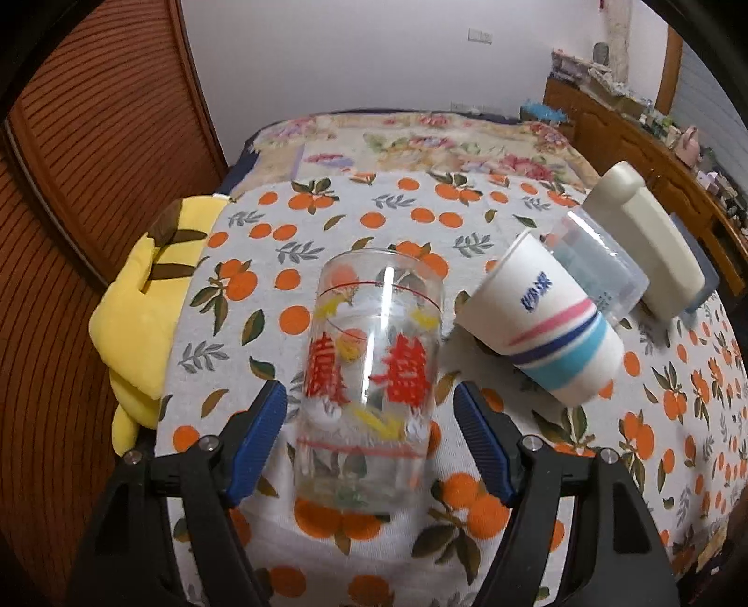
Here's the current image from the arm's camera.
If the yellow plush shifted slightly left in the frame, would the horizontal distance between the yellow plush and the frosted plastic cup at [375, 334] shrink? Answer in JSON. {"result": "no"}
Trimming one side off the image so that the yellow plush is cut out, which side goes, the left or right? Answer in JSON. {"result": "left"}
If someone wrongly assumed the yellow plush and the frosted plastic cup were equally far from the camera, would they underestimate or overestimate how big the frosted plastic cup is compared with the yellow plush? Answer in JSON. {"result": "overestimate"}
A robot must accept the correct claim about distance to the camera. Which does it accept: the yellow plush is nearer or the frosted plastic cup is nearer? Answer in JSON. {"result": "the frosted plastic cup is nearer"}
